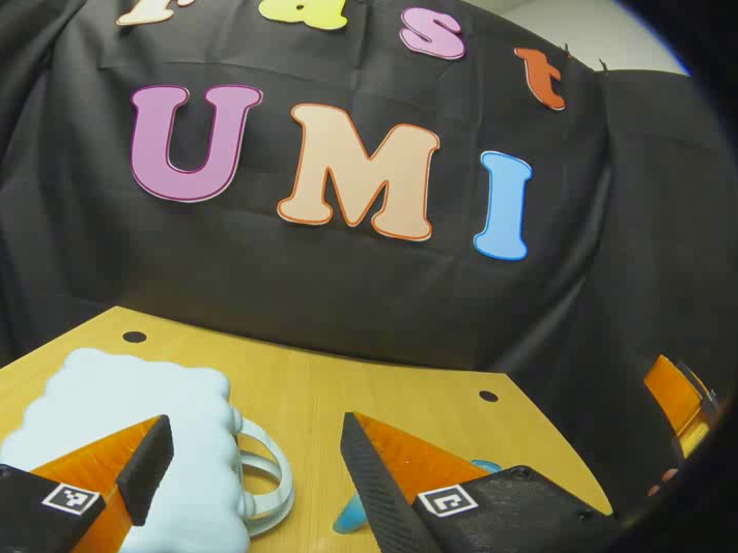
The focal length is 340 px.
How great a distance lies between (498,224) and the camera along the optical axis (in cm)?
77.2

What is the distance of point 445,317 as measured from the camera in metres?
0.796

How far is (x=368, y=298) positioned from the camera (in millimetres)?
745

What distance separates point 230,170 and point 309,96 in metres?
0.248

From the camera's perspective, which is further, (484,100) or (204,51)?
(484,100)

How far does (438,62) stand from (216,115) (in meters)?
0.552

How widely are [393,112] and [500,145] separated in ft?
0.955

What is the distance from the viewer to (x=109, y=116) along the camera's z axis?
477 millimetres

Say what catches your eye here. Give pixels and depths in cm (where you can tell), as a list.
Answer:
- closed pale blue suitcase (190, 466)
- table (314, 386): 58.6 cm

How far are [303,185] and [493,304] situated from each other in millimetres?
564

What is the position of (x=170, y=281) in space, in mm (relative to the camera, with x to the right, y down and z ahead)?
(-437, 12, 641)

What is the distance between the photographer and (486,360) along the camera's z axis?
86.3 centimetres

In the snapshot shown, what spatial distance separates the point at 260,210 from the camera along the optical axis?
25.33 inches

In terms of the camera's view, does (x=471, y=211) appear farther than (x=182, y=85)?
Yes

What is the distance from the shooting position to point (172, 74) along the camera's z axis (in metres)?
0.503

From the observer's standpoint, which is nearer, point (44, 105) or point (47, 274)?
point (44, 105)

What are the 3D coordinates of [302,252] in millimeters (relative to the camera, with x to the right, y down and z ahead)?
(-139, -58, 686)

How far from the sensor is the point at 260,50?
0.541m
